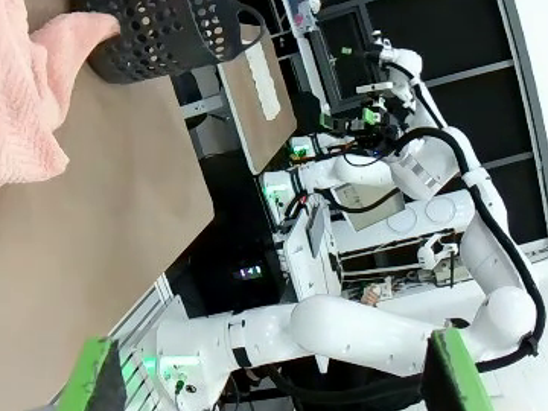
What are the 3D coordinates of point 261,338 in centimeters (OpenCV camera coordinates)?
(-2.4, 24.8, 100.6)

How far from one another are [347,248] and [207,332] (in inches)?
92.80

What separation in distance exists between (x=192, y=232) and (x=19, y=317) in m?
0.53

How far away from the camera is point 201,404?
1.06m

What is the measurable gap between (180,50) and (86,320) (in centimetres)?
40.8

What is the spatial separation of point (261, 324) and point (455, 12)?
378.6 centimetres

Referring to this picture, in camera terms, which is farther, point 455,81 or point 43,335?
point 455,81

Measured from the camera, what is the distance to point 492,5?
395.8 cm

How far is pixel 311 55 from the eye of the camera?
4306mm

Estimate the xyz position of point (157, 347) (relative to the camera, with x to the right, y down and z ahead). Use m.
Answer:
(-0.229, 0.280, 1.046)

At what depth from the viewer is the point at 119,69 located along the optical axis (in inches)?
32.39

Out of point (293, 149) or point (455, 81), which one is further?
point (455, 81)

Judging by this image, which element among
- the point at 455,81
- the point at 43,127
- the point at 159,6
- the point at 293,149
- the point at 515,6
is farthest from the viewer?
the point at 455,81

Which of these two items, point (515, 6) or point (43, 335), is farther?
point (515, 6)

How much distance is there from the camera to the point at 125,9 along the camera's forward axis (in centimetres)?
74.2

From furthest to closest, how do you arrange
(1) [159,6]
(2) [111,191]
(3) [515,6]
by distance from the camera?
(3) [515,6] → (2) [111,191] → (1) [159,6]

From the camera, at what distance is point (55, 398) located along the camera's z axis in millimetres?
551

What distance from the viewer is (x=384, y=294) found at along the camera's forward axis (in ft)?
15.48

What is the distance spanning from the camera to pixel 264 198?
6.710ft

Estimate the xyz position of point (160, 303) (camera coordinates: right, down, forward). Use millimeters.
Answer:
(-240, 208, 1139)

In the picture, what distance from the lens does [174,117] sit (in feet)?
3.61

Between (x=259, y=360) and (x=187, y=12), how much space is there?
2.086ft

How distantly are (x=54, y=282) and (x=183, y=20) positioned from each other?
0.39 meters
